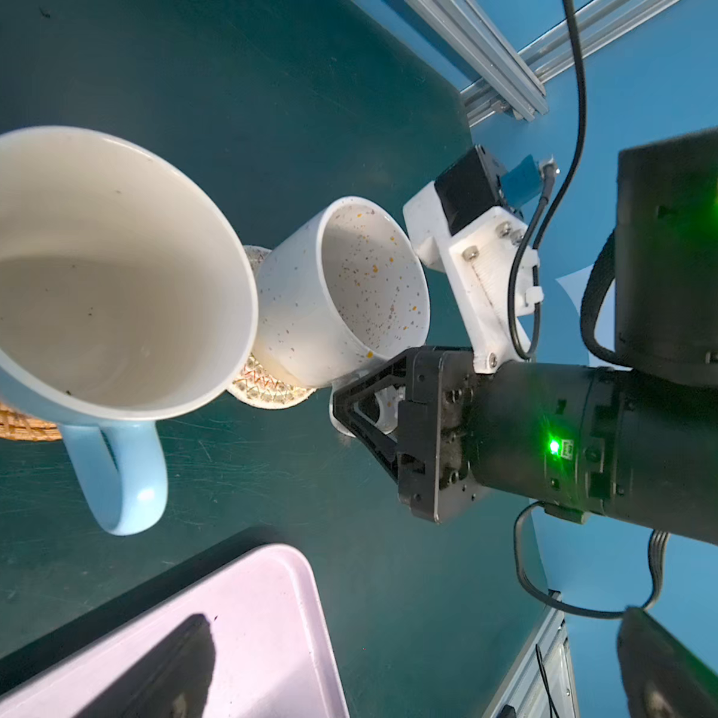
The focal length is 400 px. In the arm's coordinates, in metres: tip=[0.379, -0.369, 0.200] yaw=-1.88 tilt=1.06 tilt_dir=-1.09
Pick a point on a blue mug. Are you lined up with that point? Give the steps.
Blue mug: pixel (145, 315)
Spot straight below the gripper: (126, 554)
Offset right in the image: about -0.017 m (as if seen from straight overhead; perspective puts the point's pixel right of the landing spot)
Offset up in the image: about 0.106 m
Image right, in the arm's axes = (cos(yaw), sin(yaw)) = (cos(-1.88), sin(-1.88)) = (-0.304, -0.953)
Image up, in the arm's axes = (-sin(yaw), cos(yaw)) = (0.953, -0.304)
Move = offset right * image right + offset up * image up = -0.017 * (-0.304, -0.953) + 0.106 * (0.953, -0.304) = (0.106, -0.016) m
Goal = tip + move = (0.379, -0.369) + (0.106, -0.016) = (0.485, -0.385) m
Length of the move = sqrt(0.106^2 + (-0.016)^2) = 0.107 m
Lined up (within 0.02 m)? 0.107 >= 0.02, so no
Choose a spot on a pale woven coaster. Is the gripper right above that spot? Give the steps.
Pale woven coaster: pixel (257, 387)
Spot straight below the gripper: (126, 554)
Offset right in the image: about 0.059 m
Offset up in the image: about 0.090 m
Image right, in the arm's axes = (cos(yaw), sin(yaw)) = (cos(-1.88), sin(-1.88)) = (-0.304, -0.953)
Image up, in the arm's axes = (-sin(yaw), cos(yaw)) = (0.953, -0.304)
Move = offset right * image right + offset up * image up = 0.059 * (-0.304, -0.953) + 0.090 * (0.953, -0.304) = (0.068, -0.084) m
Goal = tip + move = (0.379, -0.369) + (0.068, -0.084) = (0.447, -0.453) m
Length of the move = sqrt(0.068^2 + (-0.084)^2) = 0.108 m
Lined up (within 0.02 m)? 0.108 >= 0.02, so no
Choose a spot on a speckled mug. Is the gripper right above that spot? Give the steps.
Speckled mug: pixel (309, 340)
Spot straight below the gripper: (126, 554)
Offset right in the image: about 0.048 m
Offset up in the image: about 0.102 m
Image right, in the arm's axes = (cos(yaw), sin(yaw)) = (cos(-1.88), sin(-1.88)) = (-0.304, -0.953)
Image up, in the arm's axes = (-sin(yaw), cos(yaw)) = (0.953, -0.304)
Move = offset right * image right + offset up * image up = 0.048 * (-0.304, -0.953) + 0.102 * (0.953, -0.304) = (0.083, -0.077) m
Goal = tip + move = (0.379, -0.369) + (0.083, -0.077) = (0.462, -0.446) m
Length of the move = sqrt(0.083^2 + (-0.077)^2) = 0.113 m
Lined up (within 0.02 m)? 0.113 >= 0.02, so no
